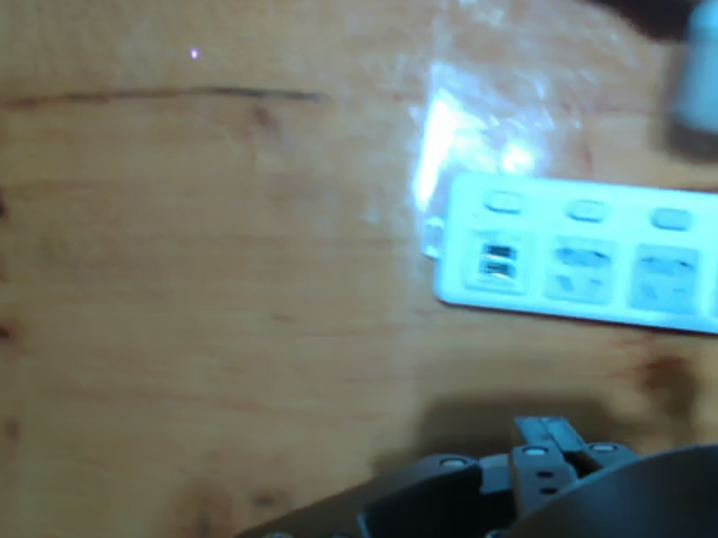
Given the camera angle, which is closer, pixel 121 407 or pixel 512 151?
pixel 512 151

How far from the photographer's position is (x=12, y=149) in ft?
1.516

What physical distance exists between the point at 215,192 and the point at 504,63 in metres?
0.177

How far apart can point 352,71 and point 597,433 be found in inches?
9.53

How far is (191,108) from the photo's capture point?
44.9 cm

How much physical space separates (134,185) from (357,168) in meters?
0.128

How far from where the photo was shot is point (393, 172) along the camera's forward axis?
0.436m

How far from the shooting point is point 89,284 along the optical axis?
457 mm

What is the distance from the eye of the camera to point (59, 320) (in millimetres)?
460

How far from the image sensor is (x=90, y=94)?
1.497 feet

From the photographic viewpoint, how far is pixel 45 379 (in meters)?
0.461

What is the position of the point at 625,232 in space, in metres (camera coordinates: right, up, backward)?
(0.135, 0.018, -0.390)

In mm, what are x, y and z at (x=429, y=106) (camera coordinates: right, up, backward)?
(40, 91, -433)

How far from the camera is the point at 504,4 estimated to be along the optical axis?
42.7 cm

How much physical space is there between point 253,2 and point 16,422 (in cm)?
27.5

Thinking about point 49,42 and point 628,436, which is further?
point 49,42

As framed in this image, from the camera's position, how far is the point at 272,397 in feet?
1.461

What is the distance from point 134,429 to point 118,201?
130 mm

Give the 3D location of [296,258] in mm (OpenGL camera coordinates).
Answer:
(-35, 6, -443)

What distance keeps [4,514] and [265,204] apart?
23.2cm
